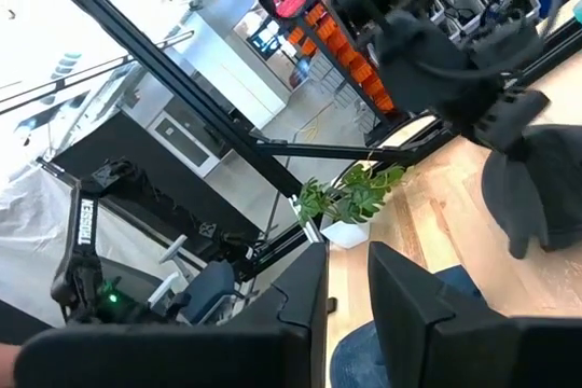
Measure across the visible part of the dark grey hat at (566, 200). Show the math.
Physical span ~ 12.1 cm
Endpoints: (565, 125), (567, 245)
Span in pixels = sqrt((567 - 565)**2 + (245 - 125)**2) = 120 px
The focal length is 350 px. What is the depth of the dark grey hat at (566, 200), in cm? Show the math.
Depth = focal length * physical span / span in pixels = 350 * 12.1 / 120 = 35.3 cm
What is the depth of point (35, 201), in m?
2.07
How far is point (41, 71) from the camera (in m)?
3.35
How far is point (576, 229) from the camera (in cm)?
33.9
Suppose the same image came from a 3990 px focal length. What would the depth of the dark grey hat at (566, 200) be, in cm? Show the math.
Depth = focal length * physical span / span in pixels = 3990 * 12.1 / 120 = 402.3 cm
